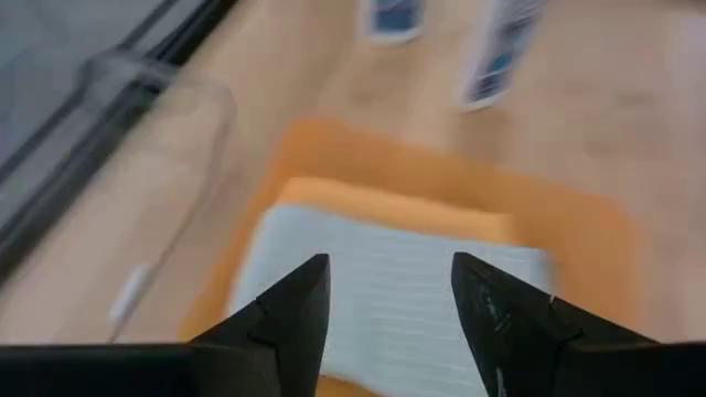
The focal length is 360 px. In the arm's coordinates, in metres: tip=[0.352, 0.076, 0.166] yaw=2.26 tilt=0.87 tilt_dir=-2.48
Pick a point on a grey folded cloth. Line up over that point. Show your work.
Grey folded cloth: pixel (385, 288)
Spot straight below the gripper: (369, 328)
Gap right in the image ≈ 0.010 m
Gap up in the image ≈ 0.024 m
Image right, in the arm's axes = (cos(yaw), sin(yaw)) = (cos(2.26), sin(2.26)) = (-0.636, 0.772)
Image up, in the arm's axes = (-sin(yaw), cos(yaw)) = (-0.772, -0.636)
Move = gap right × image right + gap up × image up = 0.010 × (-0.636, 0.772) + 0.024 × (-0.772, -0.636) = (-0.025, -0.008) m
Target = tip + move = (0.352, 0.076) + (-0.025, -0.008) = (0.327, 0.068) m
Length of the move = √((-0.025)² + (-0.008)²) = 0.026 m
Already lined up (within 0.02 m)? 0.026 ≥ 0.02, so no
